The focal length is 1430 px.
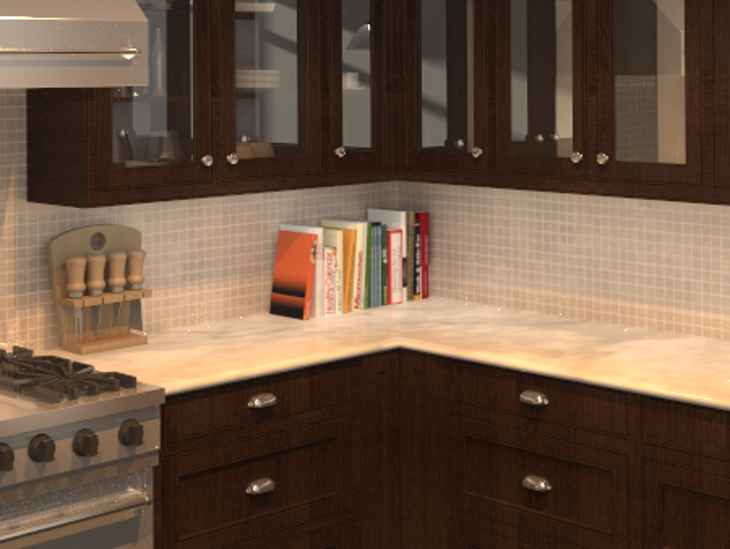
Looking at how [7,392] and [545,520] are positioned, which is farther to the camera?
[545,520]

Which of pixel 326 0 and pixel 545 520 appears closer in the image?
pixel 545 520

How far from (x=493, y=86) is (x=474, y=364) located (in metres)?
0.86

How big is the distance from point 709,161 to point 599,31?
513mm

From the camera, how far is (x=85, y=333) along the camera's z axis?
166 inches

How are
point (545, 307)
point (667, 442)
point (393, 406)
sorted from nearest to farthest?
point (667, 442), point (393, 406), point (545, 307)

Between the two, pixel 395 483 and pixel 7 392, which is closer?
pixel 7 392

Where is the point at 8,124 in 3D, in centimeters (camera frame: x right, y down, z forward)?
(-101, -42, 404)

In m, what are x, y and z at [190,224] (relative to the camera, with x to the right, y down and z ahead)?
(-0.55, -0.16, 4.53)

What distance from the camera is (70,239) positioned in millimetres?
4156

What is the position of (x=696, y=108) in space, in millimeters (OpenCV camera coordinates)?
(904, -450, 3870)

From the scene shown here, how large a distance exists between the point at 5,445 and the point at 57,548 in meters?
0.33

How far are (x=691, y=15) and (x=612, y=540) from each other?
1405mm

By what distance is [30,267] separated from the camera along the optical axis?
13.6 feet

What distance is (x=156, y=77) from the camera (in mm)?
4017

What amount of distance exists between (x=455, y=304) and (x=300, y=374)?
0.96 m

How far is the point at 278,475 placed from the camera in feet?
13.4

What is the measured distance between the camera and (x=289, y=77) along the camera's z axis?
172 inches

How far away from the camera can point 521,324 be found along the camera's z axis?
14.9 feet

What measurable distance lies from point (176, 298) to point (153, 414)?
0.88m

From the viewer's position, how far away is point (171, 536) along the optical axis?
151 inches

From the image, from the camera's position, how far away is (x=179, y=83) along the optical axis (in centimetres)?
407

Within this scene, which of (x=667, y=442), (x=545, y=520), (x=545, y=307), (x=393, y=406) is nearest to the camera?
(x=667, y=442)
